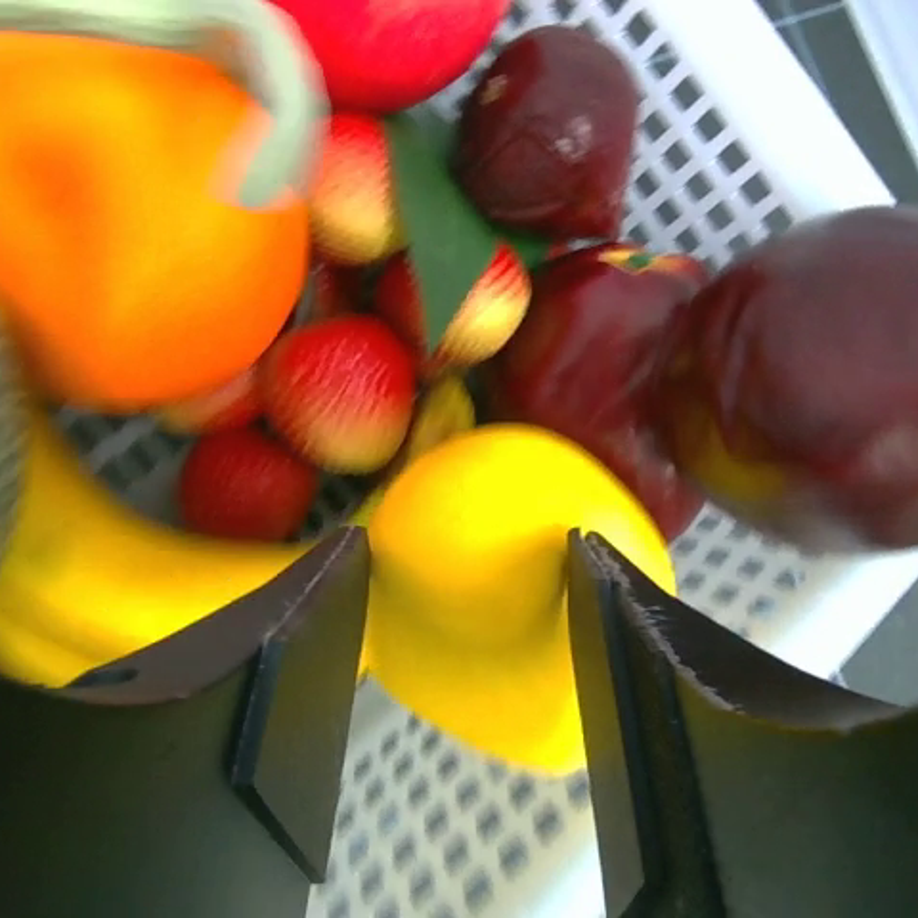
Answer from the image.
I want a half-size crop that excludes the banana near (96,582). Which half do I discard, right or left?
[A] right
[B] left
[B] left
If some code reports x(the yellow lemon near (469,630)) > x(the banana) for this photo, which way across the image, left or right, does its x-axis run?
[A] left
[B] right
[B] right
